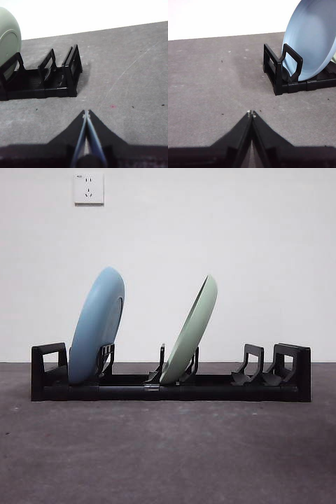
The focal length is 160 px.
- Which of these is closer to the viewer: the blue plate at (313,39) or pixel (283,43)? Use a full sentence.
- Weighing the blue plate at (313,39) against pixel (283,43) for camera distance, the nearer is the blue plate at (313,39).
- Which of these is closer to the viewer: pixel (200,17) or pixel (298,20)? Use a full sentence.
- Weighing pixel (200,17) against pixel (298,20) for camera distance, the nearer is pixel (298,20).
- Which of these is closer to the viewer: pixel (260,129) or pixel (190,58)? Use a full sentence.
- Weighing pixel (260,129) against pixel (190,58) for camera distance, the nearer is pixel (260,129).
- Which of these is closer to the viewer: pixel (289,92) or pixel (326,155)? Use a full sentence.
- Weighing pixel (289,92) against pixel (326,155) for camera distance, the nearer is pixel (326,155).
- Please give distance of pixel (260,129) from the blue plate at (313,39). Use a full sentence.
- distance from pixel (260,129) to the blue plate at (313,39) is roughly 323 mm
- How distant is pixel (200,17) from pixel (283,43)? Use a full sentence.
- In the real scene, pixel (283,43) and pixel (200,17) are separated by 433 mm, point to point.
